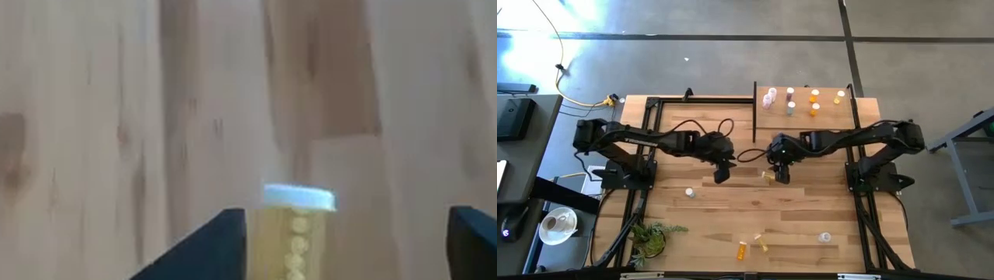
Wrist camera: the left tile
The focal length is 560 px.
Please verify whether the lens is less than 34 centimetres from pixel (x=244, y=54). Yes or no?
yes
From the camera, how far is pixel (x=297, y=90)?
approximately 22.8 centimetres
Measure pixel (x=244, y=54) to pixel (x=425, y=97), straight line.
approximately 7.7 centimetres
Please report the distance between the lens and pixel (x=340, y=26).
approximately 23.2 centimetres
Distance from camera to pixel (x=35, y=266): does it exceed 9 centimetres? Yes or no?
yes
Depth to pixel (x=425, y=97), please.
approximately 22.1 centimetres
